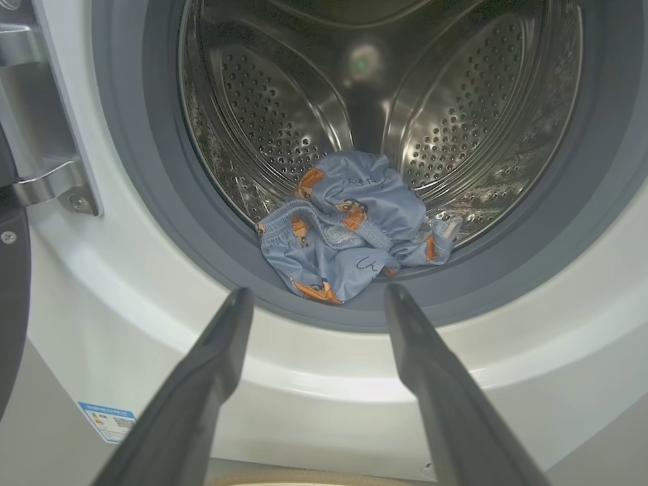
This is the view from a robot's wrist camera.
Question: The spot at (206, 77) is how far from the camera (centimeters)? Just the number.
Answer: 50.2

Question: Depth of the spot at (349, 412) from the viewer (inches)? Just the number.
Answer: 13.3

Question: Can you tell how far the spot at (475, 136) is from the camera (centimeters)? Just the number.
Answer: 53.4

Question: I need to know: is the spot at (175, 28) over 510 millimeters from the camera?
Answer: No

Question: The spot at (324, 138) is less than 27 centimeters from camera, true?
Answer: No

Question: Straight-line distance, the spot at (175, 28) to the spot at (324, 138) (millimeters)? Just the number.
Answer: 349

